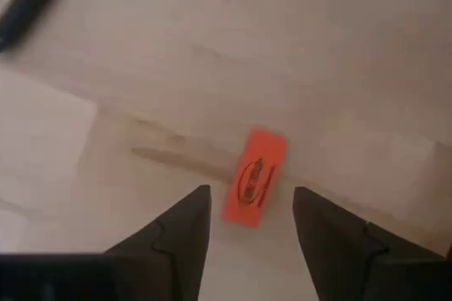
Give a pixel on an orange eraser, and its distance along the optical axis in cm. (254,176), 14.8cm
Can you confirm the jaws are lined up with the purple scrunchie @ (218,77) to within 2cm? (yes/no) This image doesn't seem to have a purple scrunchie in it.
